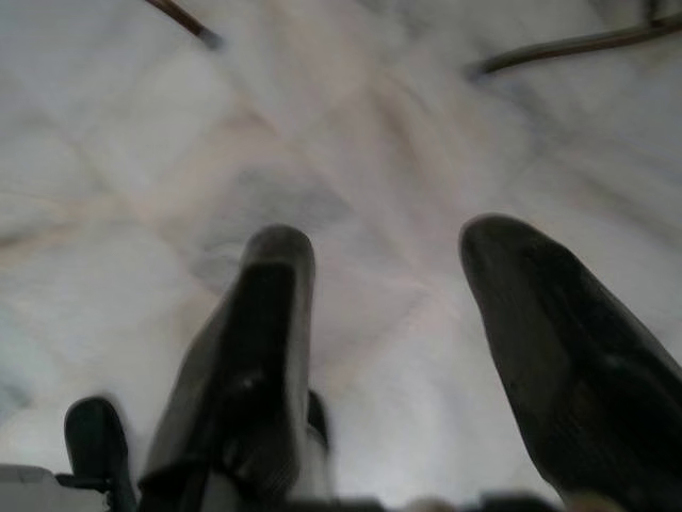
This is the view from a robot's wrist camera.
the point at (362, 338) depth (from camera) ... 0.648 meters.
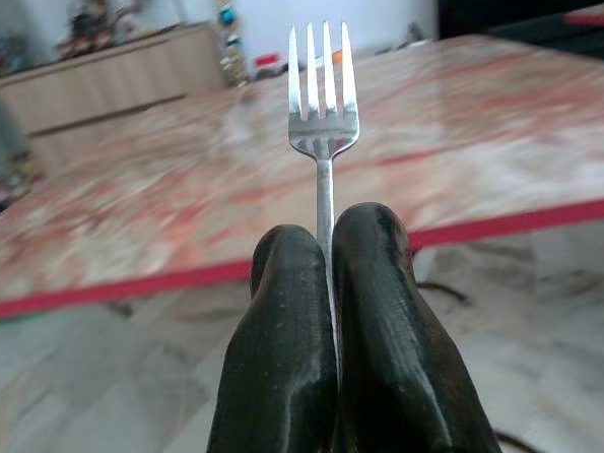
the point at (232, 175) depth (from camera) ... 0.511 meters.
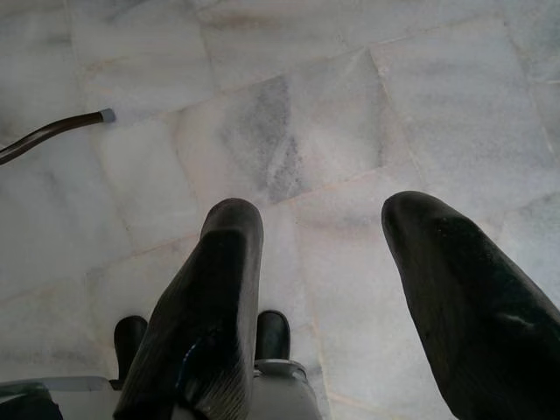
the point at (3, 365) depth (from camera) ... 0.661 meters.
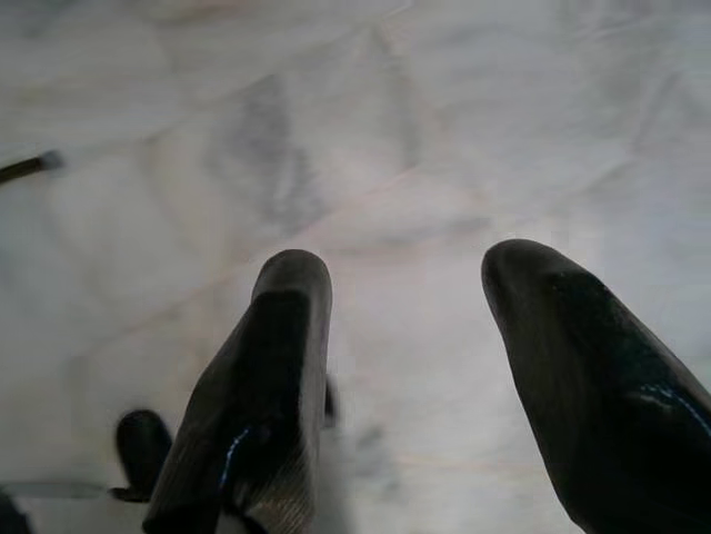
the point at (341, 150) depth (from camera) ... 0.710 meters.
